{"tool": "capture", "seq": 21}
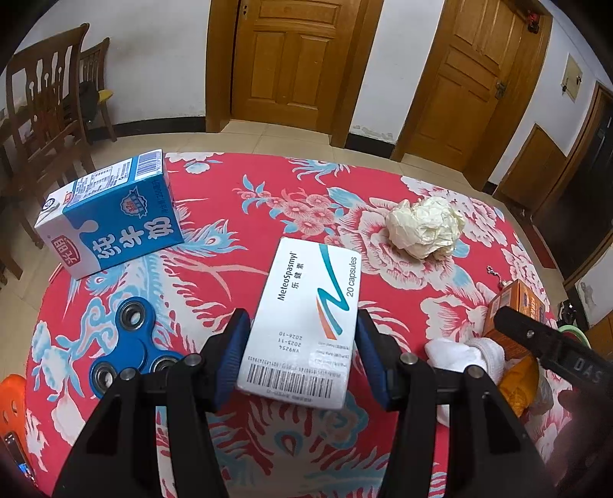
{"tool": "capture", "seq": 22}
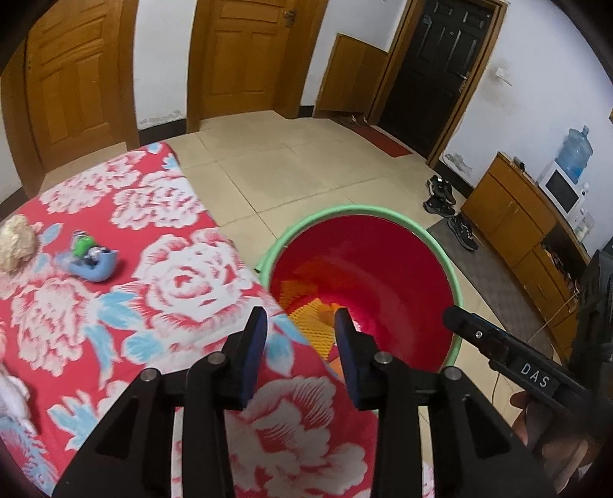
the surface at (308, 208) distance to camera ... 110.9 centimeters.
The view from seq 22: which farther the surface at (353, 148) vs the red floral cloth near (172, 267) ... The surface at (353, 148).
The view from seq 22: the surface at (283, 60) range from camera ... 151.6 centimeters.
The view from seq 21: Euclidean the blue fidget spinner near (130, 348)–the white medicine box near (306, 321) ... 10.3 centimeters.
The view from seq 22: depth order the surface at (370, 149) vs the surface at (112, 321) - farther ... The surface at (370, 149).
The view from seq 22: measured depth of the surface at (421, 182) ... 162.8 centimeters.
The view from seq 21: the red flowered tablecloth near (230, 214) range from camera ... 18.9 centimeters.
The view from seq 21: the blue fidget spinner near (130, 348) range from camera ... 9.9 centimeters.
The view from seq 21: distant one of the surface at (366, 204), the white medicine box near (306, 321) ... The surface at (366, 204).
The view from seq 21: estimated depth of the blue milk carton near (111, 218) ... 11.4 centimeters.
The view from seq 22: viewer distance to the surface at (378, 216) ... 30.0 centimeters.
